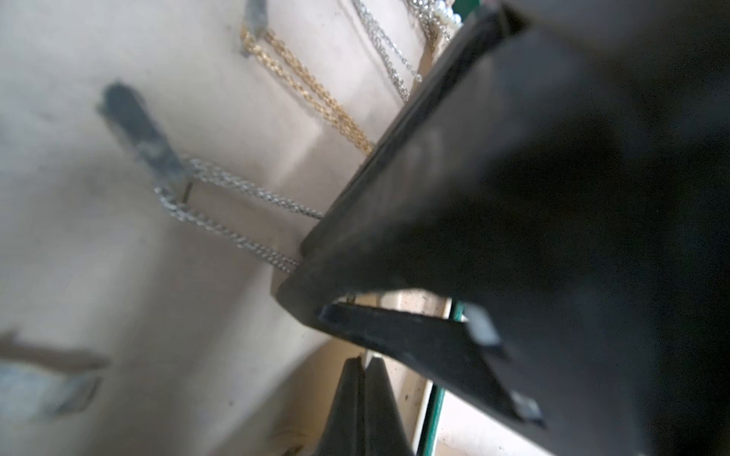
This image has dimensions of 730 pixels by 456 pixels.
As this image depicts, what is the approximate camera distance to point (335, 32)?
9.4 cm

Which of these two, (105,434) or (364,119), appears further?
(364,119)

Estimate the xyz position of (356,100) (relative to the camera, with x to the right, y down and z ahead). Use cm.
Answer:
(-0.3, -4.8, 10.4)

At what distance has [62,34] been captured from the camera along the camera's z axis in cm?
4.5

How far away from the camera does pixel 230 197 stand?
0.069m

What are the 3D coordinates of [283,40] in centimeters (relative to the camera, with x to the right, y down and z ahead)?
(-2.5, -5.3, 7.8)

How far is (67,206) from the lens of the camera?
0.149ft

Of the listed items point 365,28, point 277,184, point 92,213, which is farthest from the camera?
point 365,28

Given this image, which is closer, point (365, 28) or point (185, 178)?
point (185, 178)

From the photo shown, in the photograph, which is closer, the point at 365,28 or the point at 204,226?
the point at 204,226

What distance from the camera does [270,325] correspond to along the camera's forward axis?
0.269ft

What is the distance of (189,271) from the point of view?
64 mm

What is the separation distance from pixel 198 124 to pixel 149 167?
0.014 m

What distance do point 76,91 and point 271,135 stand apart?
39 mm

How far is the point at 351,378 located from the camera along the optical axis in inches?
3.22

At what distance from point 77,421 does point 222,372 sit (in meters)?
0.027

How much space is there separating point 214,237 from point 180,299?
1.6 centimetres

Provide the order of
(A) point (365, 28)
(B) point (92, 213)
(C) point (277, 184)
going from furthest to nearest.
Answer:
(A) point (365, 28), (C) point (277, 184), (B) point (92, 213)

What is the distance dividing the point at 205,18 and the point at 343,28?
53 mm

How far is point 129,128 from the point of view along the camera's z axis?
5.1cm

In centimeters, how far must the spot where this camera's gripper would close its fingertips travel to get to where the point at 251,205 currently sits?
6.8

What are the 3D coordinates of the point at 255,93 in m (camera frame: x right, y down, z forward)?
(-0.030, -0.035, 0.072)

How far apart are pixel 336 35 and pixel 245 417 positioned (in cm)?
12.3

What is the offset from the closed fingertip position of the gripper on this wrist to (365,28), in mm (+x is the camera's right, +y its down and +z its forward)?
(1, -127, 11)

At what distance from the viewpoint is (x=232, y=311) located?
0.073 m
